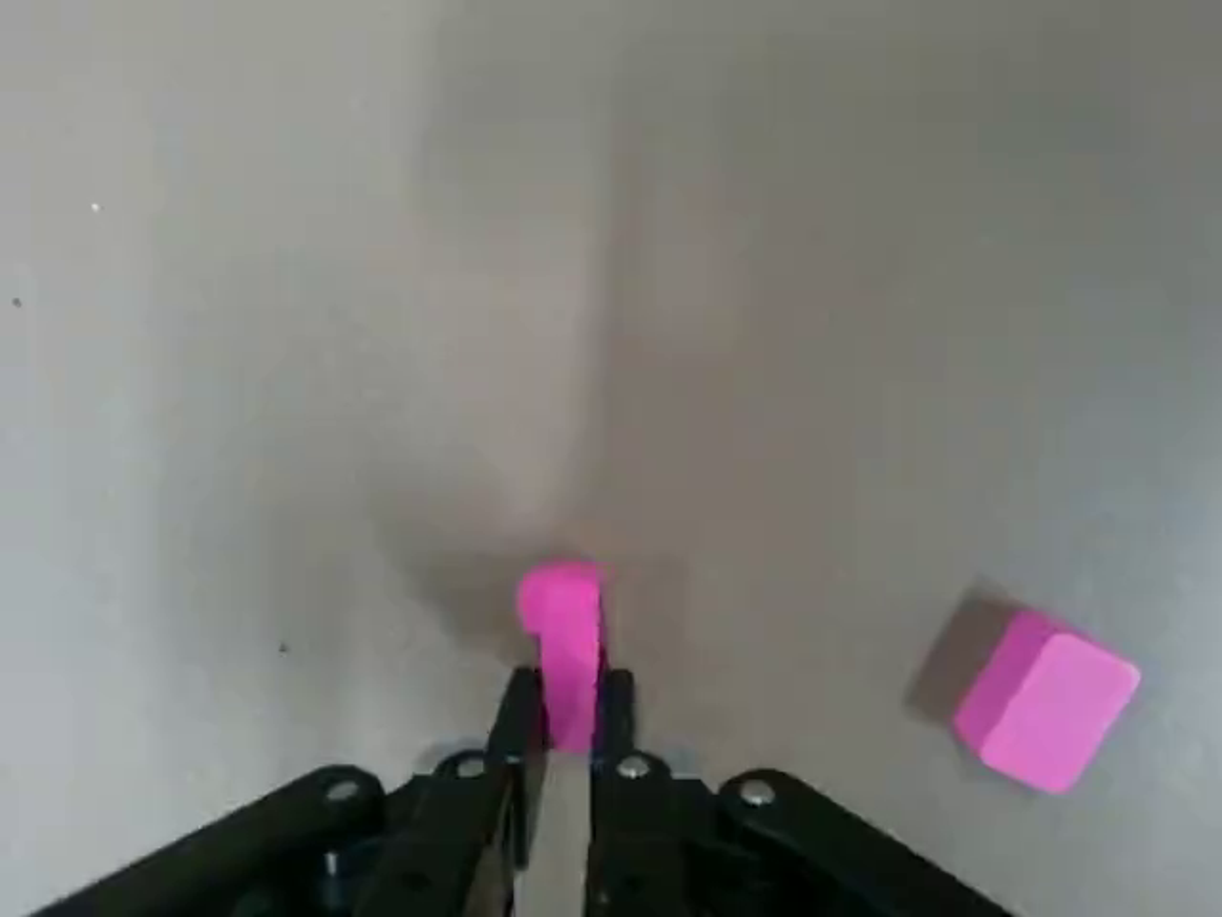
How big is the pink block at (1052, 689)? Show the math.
Physical span ≈ 3.3 cm
Endpoints: (1002, 771), (1085, 636)
Span in pixels = √((1085 − 1002)² + (771 − 636)²) = 158 px
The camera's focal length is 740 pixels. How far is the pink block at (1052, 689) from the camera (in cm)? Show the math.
Distance from the camera = focal length × physical span ÷ span in pixels = 740 × 3.3 ÷ 158 = 15.5 cm
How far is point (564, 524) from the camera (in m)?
0.156
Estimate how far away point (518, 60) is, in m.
0.138
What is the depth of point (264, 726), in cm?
16.2
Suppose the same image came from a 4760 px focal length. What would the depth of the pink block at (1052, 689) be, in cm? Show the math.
Distance from the camera = focal length × physical span ÷ span in pixels = 4760 × 3.3 ÷ 158 = 99.4 cm
